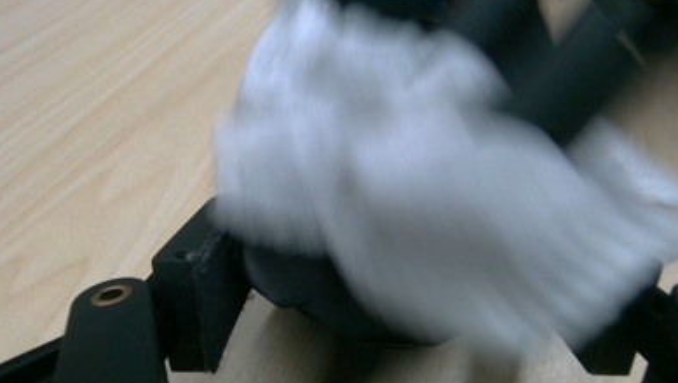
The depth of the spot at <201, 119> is 159 mm.
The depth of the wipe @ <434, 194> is 45 mm.
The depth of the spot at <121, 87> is 174 mm.
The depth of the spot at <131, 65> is 183 mm.
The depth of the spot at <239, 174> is 63 mm.
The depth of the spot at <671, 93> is 147 mm.
